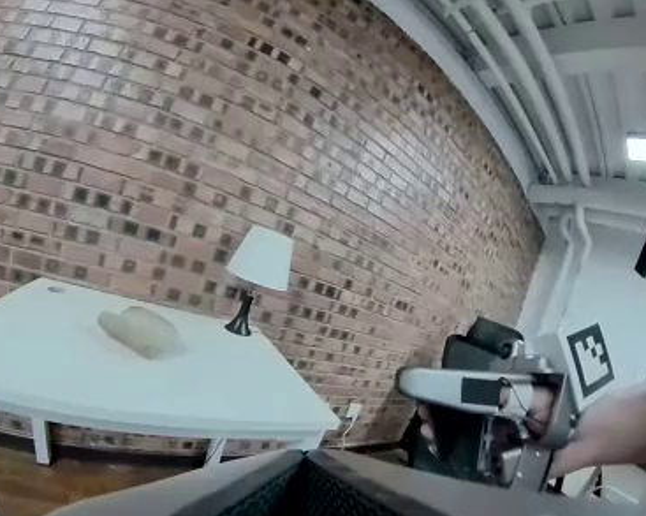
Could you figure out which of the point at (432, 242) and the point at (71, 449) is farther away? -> Between the point at (71, 449) and the point at (432, 242), the one that lies farther from the camera is the point at (432, 242).
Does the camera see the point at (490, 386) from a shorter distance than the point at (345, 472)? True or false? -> false
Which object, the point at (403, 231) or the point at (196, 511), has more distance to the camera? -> Seen from the camera, of the point at (403, 231) and the point at (196, 511) the further one is the point at (403, 231).
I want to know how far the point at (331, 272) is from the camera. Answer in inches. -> In camera coordinates, the point at (331, 272) has a depth of 45 in.
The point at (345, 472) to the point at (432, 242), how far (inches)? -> The Euclidean distance from the point at (345, 472) to the point at (432, 242) measures 59 in.
